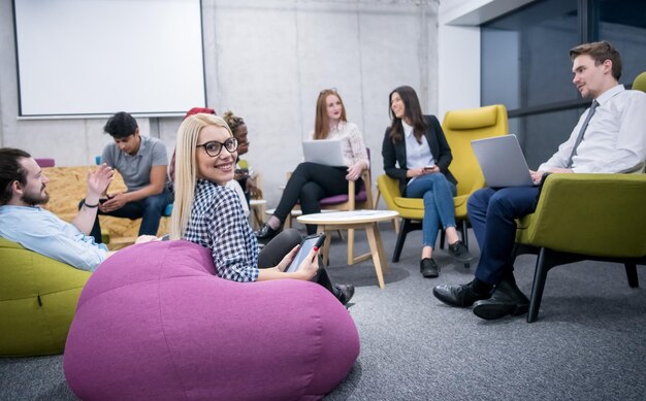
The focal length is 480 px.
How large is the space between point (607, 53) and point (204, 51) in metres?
4.01

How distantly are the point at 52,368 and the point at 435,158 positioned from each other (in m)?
2.58

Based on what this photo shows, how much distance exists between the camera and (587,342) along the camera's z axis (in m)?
1.72

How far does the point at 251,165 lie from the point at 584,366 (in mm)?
4256

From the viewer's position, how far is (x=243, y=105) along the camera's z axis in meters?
5.28

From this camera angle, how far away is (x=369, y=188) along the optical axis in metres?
3.62

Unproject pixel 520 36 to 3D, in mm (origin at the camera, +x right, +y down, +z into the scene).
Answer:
(2194, -1822, 5355)

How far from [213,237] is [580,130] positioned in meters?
1.83

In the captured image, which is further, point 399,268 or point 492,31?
point 492,31

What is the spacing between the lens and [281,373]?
4.02 feet

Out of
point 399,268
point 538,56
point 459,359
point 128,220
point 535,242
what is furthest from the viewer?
point 538,56

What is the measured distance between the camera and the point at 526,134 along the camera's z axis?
210 inches

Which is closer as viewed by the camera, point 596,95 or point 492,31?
point 596,95

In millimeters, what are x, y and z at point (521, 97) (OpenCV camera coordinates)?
(2199, -1142, 5340)

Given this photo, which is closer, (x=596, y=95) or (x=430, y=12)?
(x=596, y=95)

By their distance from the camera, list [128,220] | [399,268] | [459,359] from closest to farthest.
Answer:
[459,359]
[399,268]
[128,220]

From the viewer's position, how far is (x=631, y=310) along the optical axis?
207 centimetres

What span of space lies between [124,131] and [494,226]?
2.33 metres

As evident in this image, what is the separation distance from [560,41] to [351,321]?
458 cm

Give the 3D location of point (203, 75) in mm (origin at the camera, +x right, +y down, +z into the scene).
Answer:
(-1245, -1304, 5039)

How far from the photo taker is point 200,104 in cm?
505

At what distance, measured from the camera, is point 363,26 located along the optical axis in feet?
18.4

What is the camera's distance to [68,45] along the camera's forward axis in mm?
4672
